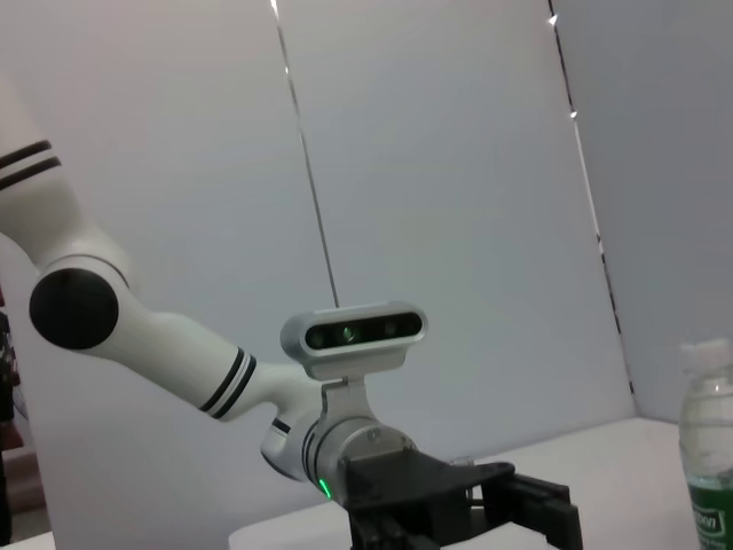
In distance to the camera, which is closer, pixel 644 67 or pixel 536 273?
pixel 644 67

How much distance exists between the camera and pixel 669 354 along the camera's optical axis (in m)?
0.924

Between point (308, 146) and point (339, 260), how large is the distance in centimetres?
16.1

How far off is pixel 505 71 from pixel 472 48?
0.058 metres

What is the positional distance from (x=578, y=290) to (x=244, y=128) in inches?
20.69

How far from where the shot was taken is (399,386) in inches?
37.47

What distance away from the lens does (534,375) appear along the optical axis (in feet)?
3.266

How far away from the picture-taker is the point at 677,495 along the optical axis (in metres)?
0.694

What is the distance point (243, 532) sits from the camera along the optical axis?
85.3cm

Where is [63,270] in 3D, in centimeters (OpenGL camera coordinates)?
(-20.1, 0.3, -45.3)

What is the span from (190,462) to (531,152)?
0.633m

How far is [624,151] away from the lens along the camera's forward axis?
0.929 m

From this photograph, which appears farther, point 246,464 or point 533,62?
point 533,62

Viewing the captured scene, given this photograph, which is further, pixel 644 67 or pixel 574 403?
pixel 574 403

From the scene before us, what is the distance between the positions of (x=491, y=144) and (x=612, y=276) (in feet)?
0.851

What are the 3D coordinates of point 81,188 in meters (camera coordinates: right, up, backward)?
(-0.362, 0.109, -0.867)

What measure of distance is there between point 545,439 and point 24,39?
0.864m

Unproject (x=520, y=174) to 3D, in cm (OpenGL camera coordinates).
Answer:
(21.2, 14.7, -100.4)

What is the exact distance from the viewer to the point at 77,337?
0.454m

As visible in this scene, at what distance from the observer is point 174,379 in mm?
481

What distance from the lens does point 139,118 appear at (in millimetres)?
889
